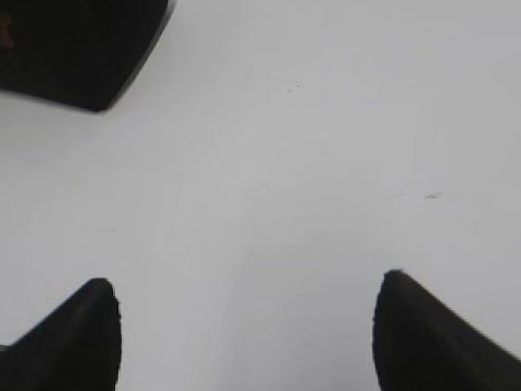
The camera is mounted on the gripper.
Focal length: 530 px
In the left-right direction, the bag near column 69, row 45 is displaced from the claw by 130 millimetres left.
The fingertips would draw level with the bag near column 69, row 45 after a forward move of 318 millimetres.
